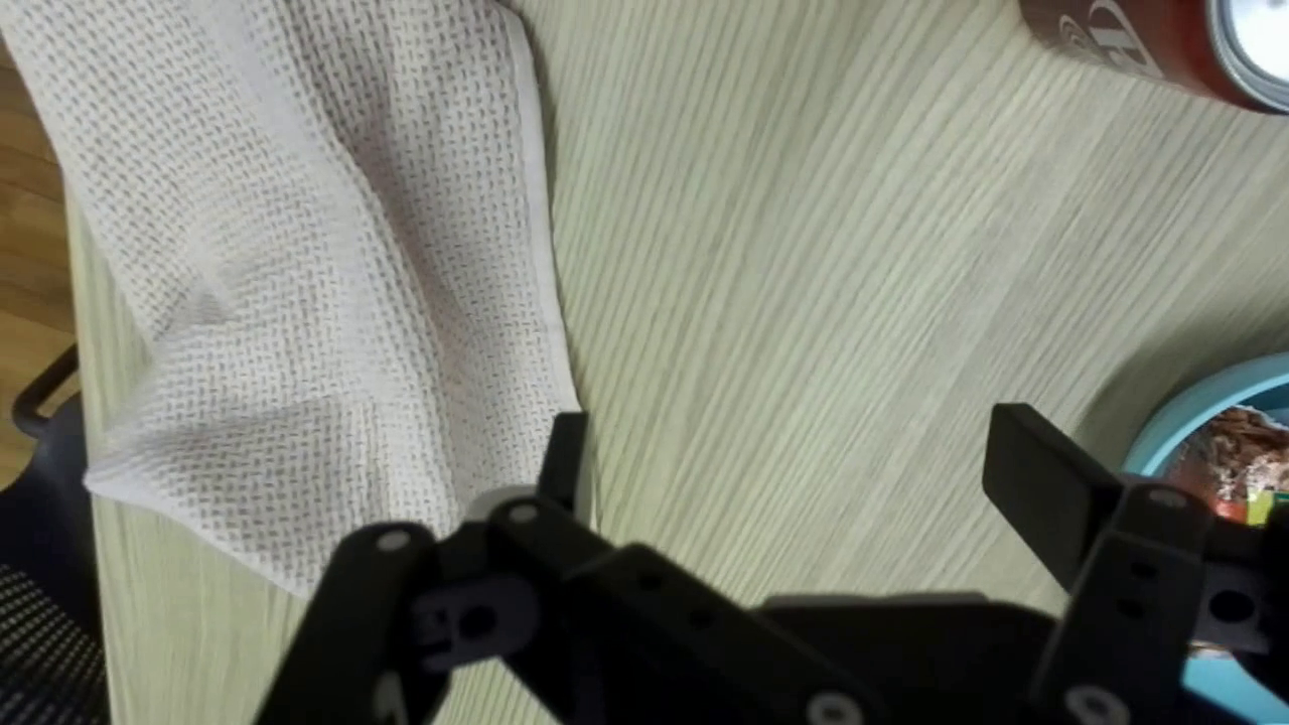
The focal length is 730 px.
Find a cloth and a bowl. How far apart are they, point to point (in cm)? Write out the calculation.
Cloth: at (297, 139), depth ≈ 23.8 cm
Bowl: at (1251, 384), depth ≈ 24.6 cm
Gap in the image plane ≈ 32.5 cm
Depth gap = 24.6 − 23.8 = 0.8 cm
Straight-line distance = √(gap in the image plane² + depth gap²) = √(32.5² + 0.8²) = 32.5 cm
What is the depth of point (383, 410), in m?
0.271
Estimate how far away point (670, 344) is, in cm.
29.3
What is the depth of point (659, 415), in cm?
31.0
